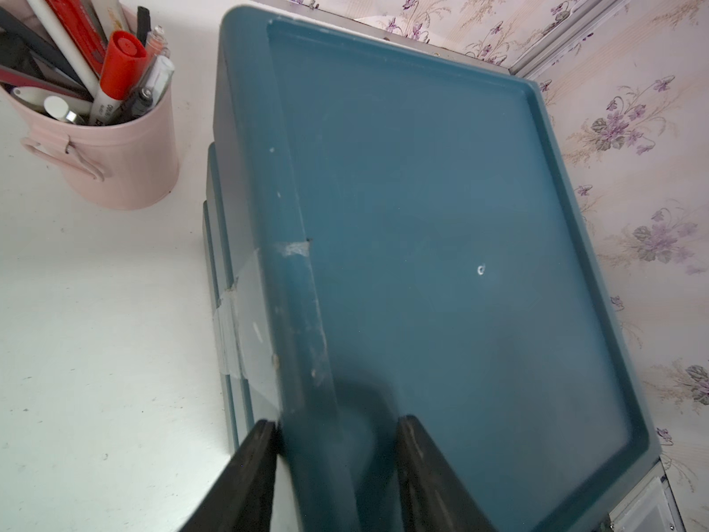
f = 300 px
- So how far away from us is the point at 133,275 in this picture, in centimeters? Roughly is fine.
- Approximately 25 centimeters.
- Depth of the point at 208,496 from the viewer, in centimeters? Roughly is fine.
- The depth is 6 centimeters.
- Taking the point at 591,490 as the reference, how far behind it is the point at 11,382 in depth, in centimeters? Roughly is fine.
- By about 6 centimeters.
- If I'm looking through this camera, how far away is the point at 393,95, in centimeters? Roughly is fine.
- I'd say 14 centimeters.
